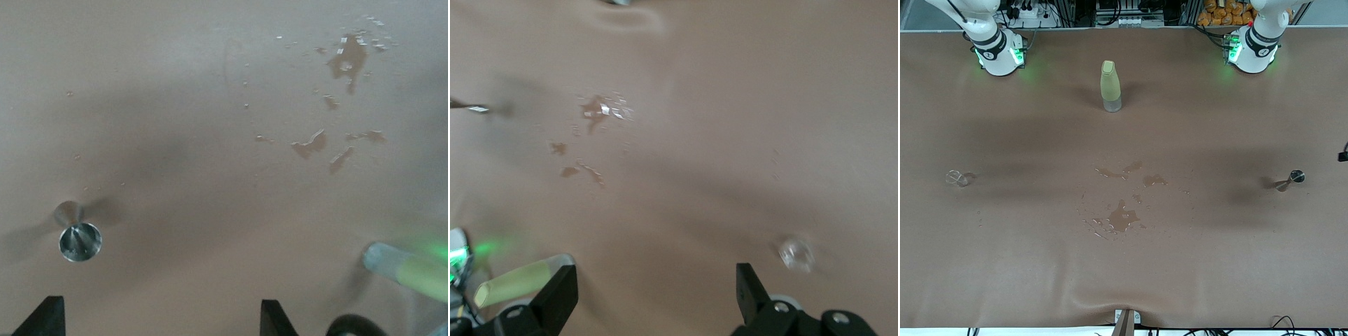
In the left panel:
Along the tool's pointing axis, how far past the tip is the small silvery jigger at (x=81, y=241) (millimetres)? Answer in JSON. -> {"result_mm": 222}
You're trying to reach the small silvery jigger at (x=81, y=241). Move left or right? Answer in JSON. -> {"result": "left"}
